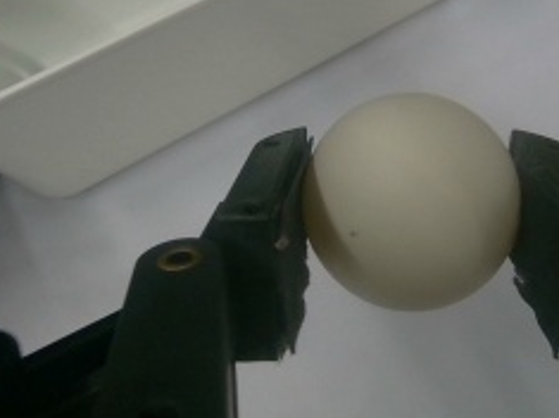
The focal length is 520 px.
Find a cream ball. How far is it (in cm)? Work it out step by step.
Position in the image: (407, 200)
Opposite edges: (305, 201), (519, 201)
Size in the image = 519 - 305 = 214 px
Physical size: about 3.7 cm
Depth = focal length * physical size / size in the image = 520 * 3.7 / 214 = 9.0 cm
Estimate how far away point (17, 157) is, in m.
0.207
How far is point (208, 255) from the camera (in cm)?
7.0
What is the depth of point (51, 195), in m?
0.245
